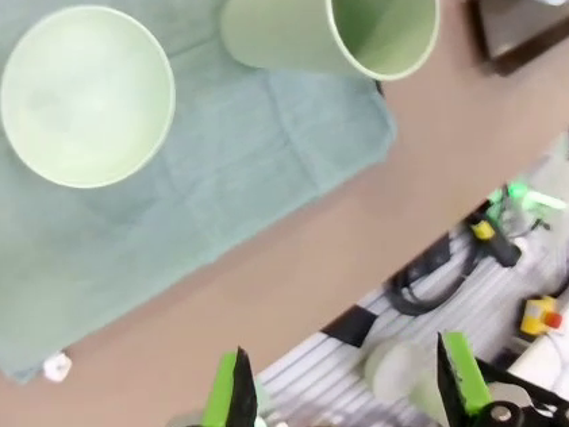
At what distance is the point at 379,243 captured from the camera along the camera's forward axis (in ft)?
1.728

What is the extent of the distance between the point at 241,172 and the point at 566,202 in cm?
71.7

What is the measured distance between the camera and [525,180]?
2.936 ft

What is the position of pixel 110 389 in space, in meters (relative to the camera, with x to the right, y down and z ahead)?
(-0.155, 0.156, 0.398)

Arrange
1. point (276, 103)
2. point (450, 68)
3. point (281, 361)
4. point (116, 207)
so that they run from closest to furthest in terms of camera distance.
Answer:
1. point (116, 207)
2. point (276, 103)
3. point (450, 68)
4. point (281, 361)

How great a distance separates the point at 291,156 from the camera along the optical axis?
1.383ft

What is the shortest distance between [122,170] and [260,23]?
0.132 metres

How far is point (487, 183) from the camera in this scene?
607mm

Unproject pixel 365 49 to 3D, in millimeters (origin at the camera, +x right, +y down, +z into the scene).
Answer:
(55, -112, 319)

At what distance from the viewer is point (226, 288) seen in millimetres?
438

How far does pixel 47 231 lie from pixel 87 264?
39 millimetres

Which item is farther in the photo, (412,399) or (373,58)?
(412,399)

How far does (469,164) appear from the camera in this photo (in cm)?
57.9

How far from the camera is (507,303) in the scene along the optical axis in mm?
985

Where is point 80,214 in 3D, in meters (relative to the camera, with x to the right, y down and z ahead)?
(-0.153, 0.002, 0.348)

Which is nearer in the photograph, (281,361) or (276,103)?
(276,103)

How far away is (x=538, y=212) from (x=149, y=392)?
0.798 metres

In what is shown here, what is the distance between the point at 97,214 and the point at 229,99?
138mm

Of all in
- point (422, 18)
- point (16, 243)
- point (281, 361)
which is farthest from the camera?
point (281, 361)

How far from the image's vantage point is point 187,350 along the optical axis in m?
0.431

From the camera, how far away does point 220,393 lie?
0.120 meters

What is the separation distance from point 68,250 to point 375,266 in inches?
12.70

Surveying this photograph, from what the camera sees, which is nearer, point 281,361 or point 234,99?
point 234,99
